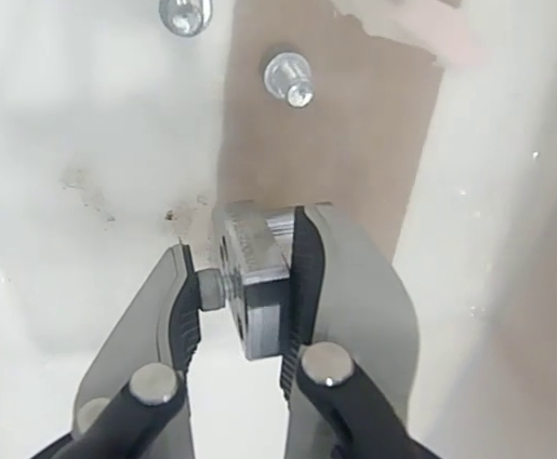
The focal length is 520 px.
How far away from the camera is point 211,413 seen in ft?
0.70

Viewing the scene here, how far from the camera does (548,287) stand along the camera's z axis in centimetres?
18.3

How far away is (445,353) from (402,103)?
0.11 metres

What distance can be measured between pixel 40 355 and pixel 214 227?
0.273 feet

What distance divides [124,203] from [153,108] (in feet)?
0.10

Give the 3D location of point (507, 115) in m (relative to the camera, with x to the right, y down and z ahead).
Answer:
(0.070, -0.034, 0.162)

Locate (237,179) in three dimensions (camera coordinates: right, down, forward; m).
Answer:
(-0.010, -0.015, 0.157)

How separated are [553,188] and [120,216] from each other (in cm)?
13.8

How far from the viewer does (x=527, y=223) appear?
0.18m

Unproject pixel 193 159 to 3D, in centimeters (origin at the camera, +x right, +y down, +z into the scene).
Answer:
(-2.2, -2.0, 15.0)

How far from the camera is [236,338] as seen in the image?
0.19 metres

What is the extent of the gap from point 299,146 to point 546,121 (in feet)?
0.25

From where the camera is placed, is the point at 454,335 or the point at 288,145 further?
the point at 454,335

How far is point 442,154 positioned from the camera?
16.6 cm

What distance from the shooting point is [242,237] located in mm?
126

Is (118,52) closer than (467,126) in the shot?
Yes

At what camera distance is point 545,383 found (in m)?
0.18

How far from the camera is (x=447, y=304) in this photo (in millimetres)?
204

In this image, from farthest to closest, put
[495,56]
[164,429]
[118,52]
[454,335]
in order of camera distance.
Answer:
1. [454,335]
2. [495,56]
3. [118,52]
4. [164,429]

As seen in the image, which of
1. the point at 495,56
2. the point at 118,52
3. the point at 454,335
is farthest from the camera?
the point at 454,335

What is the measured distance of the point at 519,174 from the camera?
0.575 ft
